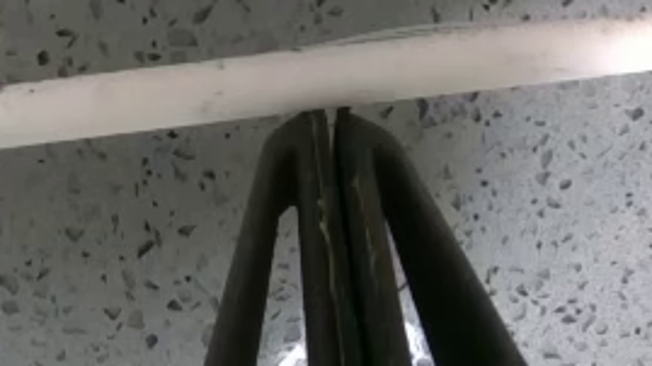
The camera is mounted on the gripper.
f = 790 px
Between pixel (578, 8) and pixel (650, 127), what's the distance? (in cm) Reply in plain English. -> It comes to 3.0 centimetres.
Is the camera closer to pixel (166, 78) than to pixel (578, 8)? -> Yes
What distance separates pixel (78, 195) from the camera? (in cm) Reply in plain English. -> 15.4 centimetres or so.
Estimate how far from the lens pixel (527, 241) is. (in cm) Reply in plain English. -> Estimated at 16.9 centimetres.
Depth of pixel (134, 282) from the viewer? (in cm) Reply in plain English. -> 15.8 centimetres from the camera.
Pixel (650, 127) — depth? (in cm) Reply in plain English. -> I'd say 17.0 centimetres.
